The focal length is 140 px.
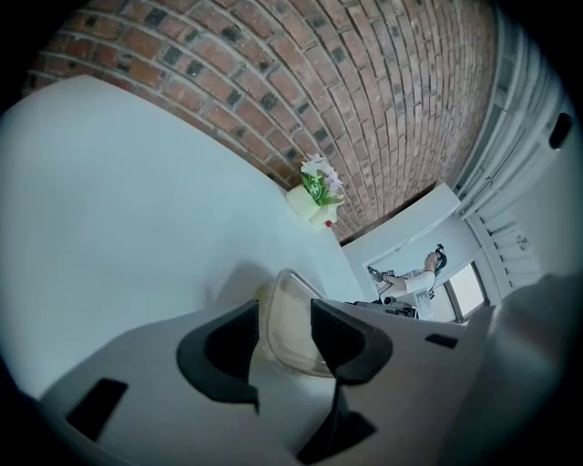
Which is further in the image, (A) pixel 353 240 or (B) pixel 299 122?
(A) pixel 353 240

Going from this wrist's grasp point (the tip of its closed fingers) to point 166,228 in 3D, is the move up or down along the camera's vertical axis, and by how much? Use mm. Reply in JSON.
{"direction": "up", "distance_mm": 59}

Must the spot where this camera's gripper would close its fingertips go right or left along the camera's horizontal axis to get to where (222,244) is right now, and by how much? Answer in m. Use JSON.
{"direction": "left", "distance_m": 0.094}

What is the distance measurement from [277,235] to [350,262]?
112.7 centimetres

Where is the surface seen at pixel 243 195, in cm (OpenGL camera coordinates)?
(-9.3, 8.0, -26.7)

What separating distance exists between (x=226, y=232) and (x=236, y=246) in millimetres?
24

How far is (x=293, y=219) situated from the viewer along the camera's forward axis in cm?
41.2

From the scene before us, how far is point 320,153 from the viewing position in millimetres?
439

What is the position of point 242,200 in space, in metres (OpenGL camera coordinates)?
(-0.090, 0.065, -0.256)

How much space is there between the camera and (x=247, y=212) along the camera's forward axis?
9.81 inches

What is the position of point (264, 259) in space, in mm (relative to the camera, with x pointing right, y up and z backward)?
(-40, -42, -218)

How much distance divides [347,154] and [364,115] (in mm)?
159

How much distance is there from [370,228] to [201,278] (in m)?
1.374

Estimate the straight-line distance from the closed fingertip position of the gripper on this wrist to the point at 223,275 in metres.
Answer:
0.090

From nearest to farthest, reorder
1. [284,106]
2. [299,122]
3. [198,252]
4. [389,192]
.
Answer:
[198,252]
[284,106]
[299,122]
[389,192]

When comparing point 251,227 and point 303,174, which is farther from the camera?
point 303,174

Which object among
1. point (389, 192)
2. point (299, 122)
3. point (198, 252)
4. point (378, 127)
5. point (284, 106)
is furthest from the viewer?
point (389, 192)

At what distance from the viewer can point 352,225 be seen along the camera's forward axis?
1.076 m

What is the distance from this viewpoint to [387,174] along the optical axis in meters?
0.639

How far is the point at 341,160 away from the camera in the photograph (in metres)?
0.492

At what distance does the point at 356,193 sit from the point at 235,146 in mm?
653

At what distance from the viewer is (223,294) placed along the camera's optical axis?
13.2 centimetres

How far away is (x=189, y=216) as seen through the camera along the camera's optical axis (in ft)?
0.480

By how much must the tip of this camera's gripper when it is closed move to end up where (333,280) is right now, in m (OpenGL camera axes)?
(0.139, -0.100, -0.318)

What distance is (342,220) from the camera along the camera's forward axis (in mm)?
954

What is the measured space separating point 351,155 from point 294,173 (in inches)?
9.60

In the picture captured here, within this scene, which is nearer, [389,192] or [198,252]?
[198,252]
